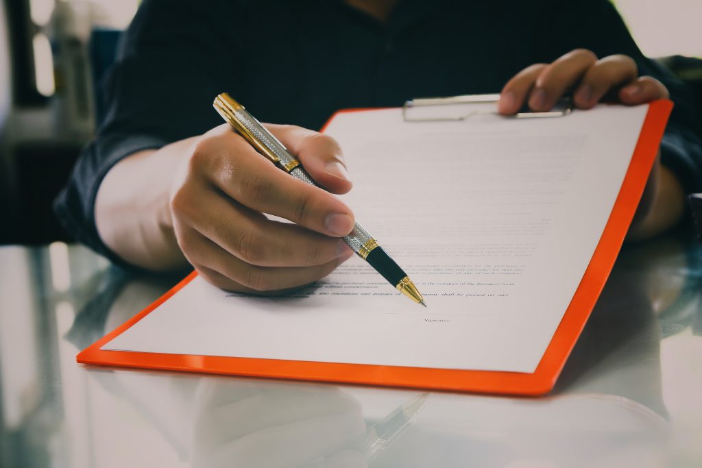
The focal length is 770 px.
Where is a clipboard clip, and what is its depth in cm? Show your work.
Pixel: (475, 108)
Opposite edges: (402, 108), (572, 108)
Size in pixels = 572 − 402 = 170 px
Actual size ≈ 12.2 cm
Distance from the camera = focal length × actual size / size in pixels = 770 × 12.2 / 170 = 55.3 cm
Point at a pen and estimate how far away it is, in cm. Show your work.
Pixel: (299, 173)
Opposite edges: (220, 94), (426, 305)
Size in pixels = √((426 − 220)² + (305 − 94)²) = 295 px
Actual size ≈ 14.6 cm
Distance from the camera = focal length × actual size / size in pixels = 770 × 14.6 / 295 = 38.1 cm
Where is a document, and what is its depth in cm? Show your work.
Pixel: (443, 235)
Opposite edges: (106, 349), (633, 151)
Size in pixels = √((633 − 106)² + (349 − 151)²) = 563 px
Actual size ≈ 29.2 cm
Distance from the camera = focal length × actual size / size in pixels = 770 × 29.2 / 563 = 39.9 cm
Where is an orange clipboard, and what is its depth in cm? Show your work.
Pixel: (413, 373)
Opposite edges: (81, 360), (615, 255)
Size in pixels = √((615 − 81)² + (360 − 255)²) = 544 px
Actual size ≈ 23.7 cm
Distance from the camera = focal length × actual size / size in pixels = 770 × 23.7 / 544 = 33.5 cm
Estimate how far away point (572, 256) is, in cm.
37.4
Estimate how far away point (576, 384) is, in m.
0.313
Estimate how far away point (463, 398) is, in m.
0.305
